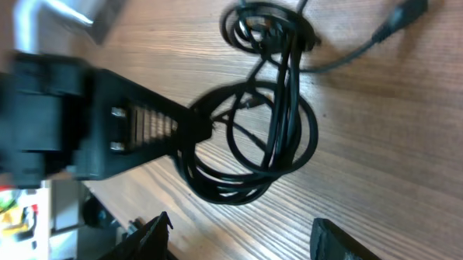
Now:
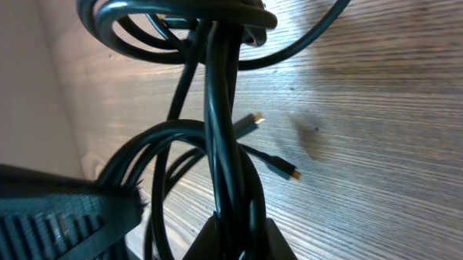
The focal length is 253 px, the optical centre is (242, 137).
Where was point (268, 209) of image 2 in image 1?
hidden
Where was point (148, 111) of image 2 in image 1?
[177, 83]
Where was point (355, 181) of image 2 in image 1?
[344, 157]
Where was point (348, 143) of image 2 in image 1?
[345, 129]
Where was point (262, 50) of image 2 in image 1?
hidden
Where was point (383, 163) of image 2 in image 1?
[367, 146]
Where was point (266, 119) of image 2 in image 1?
hidden
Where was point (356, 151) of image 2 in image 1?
[350, 135]
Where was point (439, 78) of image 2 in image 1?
[415, 91]
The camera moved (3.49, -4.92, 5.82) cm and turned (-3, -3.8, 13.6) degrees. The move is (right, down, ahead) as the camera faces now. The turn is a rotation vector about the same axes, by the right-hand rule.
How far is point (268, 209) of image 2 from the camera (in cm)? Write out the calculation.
Same point in image 1: hidden, so can't triangulate
Depth by eye ≈ 24.6 cm
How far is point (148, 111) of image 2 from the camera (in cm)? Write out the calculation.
Same point in image 1: (177, 83)
Lens distortion: small
With the camera's turn undone = (177, 83) rotated by (3, 3.8, -13.6) degrees = (182, 85)
Parallax in x = 182 - 148 = 34 px
Pixels from centre = 182 - 242 = -60 px
Depth = (focal length * move right - pixels from centre * move ahead) / parallax = (253 * 3.49 - (-60) * 5.82) / 34 = (882.97 - (-349.2)) / 34 = 1232.17 / 34 = 36.2 cm
